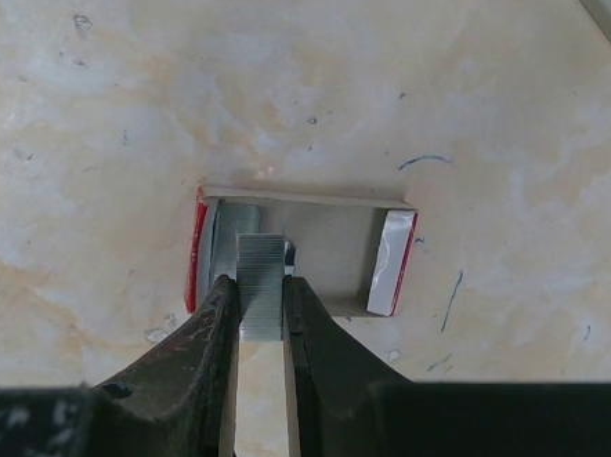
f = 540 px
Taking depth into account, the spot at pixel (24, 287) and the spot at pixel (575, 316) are 199mm apart.
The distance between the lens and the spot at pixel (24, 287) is 156mm.
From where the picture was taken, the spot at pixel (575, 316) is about 217mm away.
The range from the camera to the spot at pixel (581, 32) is 173mm.
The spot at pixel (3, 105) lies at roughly 137mm from the camera.
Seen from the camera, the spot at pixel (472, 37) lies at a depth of 164mm.
